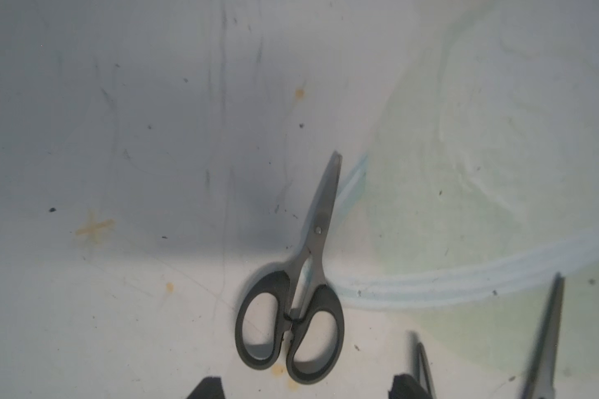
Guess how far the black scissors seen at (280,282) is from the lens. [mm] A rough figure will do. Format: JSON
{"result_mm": 154}

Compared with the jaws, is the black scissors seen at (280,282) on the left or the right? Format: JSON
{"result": "left"}

